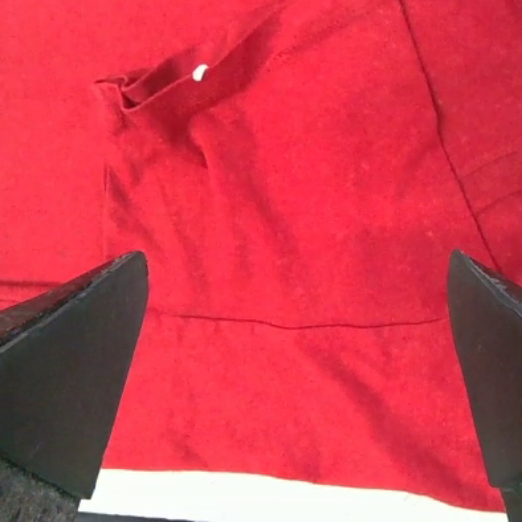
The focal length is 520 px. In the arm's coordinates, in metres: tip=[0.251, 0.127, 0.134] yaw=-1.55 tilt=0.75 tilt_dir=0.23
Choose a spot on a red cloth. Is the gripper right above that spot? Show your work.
Red cloth: pixel (395, 110)
Going straight down, the gripper lands at: (350, 203)
Offset right in the image ≈ 0.022 m
Offset up in the image ≈ 0.048 m
Image right, in the arm's axes = (cos(yaw), sin(yaw)) = (cos(-1.55), sin(-1.55)) = (0.021, -1.000)
Image up, in the arm's axes = (-sin(yaw), cos(yaw)) = (1.000, 0.021)
Move = offset right * image right + offset up * image up = 0.022 * (0.021, -1.000) + 0.048 * (1.000, 0.021) = (0.048, -0.021) m
Target = tip + move = (0.251, 0.127) + (0.048, -0.021) = (0.299, 0.106) m
Length of the move = sqrt(0.048^2 + (-0.021)^2) = 0.052 m
Lined up (within 0.02 m)? 0.052 >= 0.02, so no
